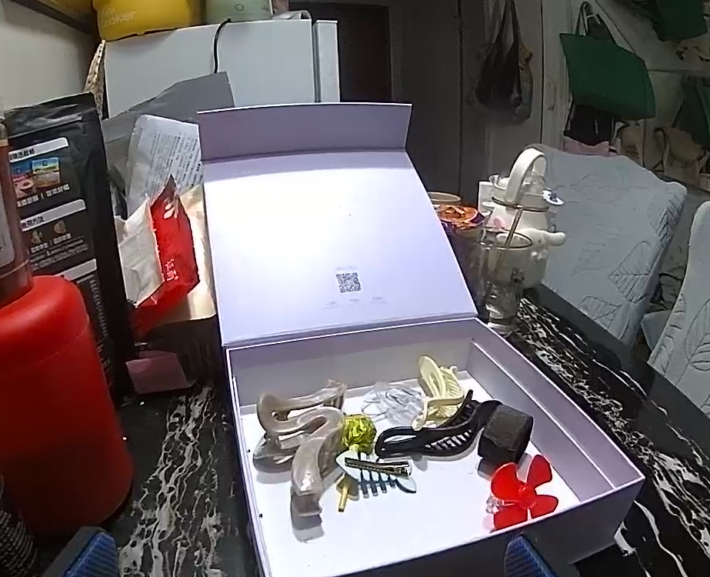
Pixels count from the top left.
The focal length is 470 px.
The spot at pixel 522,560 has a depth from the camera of 0.092 m.
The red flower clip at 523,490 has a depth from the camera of 0.255 m.
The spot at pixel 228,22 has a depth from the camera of 0.888 m.
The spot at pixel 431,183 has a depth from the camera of 3.568 m.
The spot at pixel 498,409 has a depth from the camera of 0.314 m.
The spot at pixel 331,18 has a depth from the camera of 3.425 m.
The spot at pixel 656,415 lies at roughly 0.378 m from the camera.
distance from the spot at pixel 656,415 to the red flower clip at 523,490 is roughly 0.226 m
